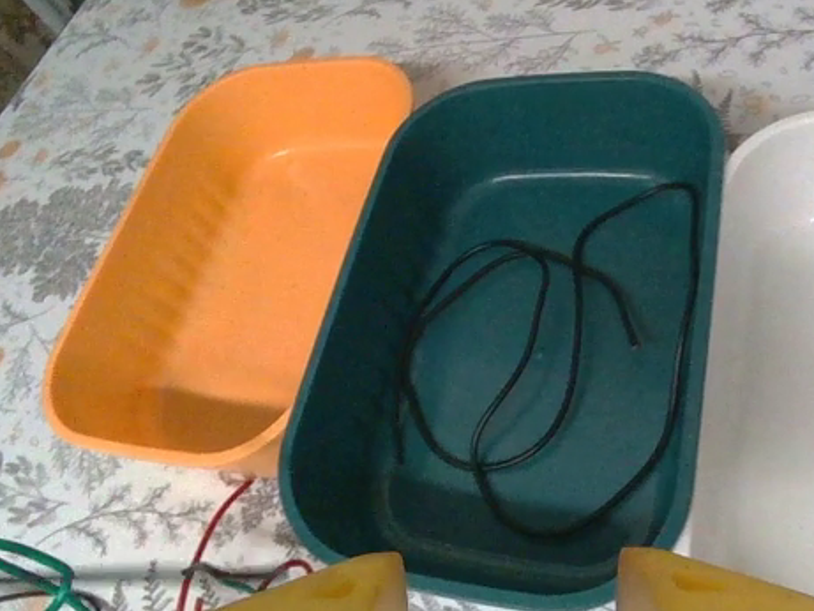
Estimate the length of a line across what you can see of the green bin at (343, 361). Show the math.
Real span ≈ 16.2 cm
Edge pixels: (326, 316), (707, 353)
Span in pixels = √((707 - 326)² + (353 - 316)²) = 383 px
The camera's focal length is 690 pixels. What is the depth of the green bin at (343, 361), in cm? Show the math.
Distance = focal length × real span / span in pixels = 690 × 16.2 / 383 = 29.2 cm
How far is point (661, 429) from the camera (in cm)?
30.7
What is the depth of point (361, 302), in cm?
32.3
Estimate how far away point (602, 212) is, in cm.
37.0
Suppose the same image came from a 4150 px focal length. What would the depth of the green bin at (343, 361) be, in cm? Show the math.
Distance = focal length × real span / span in pixels = 4150 × 16.2 / 383 = 175.5 cm
